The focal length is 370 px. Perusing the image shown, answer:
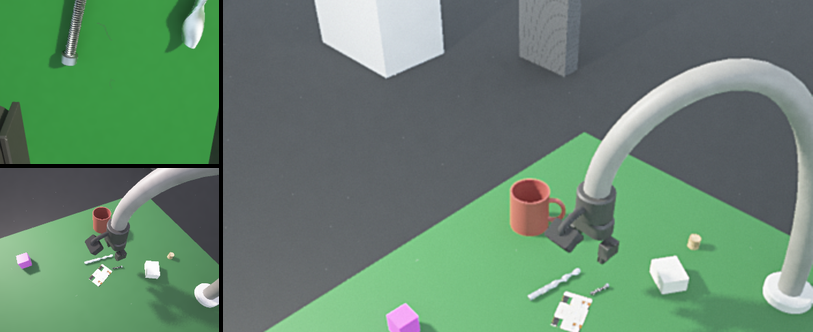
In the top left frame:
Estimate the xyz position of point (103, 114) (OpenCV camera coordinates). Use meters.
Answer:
(-0.004, 0.020, 0.234)

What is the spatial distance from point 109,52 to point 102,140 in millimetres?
66

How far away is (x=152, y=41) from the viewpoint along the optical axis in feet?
0.673

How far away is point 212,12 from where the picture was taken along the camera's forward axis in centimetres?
19.5

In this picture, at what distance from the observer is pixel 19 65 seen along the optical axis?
0.703 feet

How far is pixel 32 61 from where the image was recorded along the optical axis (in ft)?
0.698

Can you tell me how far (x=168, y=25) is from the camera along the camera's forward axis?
200mm

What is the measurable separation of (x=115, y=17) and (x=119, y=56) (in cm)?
2.4

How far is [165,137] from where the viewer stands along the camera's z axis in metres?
0.244

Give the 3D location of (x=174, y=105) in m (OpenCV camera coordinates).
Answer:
(0.040, 0.015, 0.230)

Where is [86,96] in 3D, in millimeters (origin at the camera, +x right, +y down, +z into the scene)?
(-14, 9, 226)

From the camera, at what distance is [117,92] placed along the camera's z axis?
0.736 feet

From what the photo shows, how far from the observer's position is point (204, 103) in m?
0.229

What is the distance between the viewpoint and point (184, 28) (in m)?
0.193
